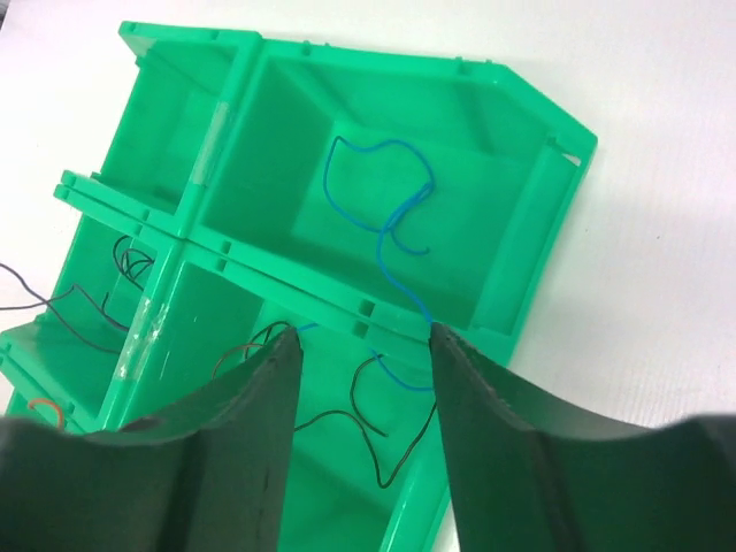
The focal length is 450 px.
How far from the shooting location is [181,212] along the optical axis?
246 millimetres

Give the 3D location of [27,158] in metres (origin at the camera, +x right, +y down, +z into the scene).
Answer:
(-0.374, -0.136, 0.486)

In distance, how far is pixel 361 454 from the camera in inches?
10.38

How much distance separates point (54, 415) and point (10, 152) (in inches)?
15.68

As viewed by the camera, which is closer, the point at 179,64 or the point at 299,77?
the point at 299,77

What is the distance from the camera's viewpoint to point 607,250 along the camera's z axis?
22.9cm

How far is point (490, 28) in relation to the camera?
276 millimetres

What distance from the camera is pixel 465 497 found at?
0.100 metres

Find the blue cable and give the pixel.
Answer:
(385, 217)

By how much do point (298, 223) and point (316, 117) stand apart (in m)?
0.071

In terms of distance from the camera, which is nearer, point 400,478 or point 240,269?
point 240,269

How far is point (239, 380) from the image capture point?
0.098 metres

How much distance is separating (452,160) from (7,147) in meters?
0.528

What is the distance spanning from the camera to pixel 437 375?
0.441 feet

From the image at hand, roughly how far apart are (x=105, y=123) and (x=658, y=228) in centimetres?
47.1

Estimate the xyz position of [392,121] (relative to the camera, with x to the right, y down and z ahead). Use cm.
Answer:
(1.4, -9.7, 27.1)

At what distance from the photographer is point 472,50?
27.9 cm

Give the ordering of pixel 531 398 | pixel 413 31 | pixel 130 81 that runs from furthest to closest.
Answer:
pixel 130 81 > pixel 413 31 > pixel 531 398
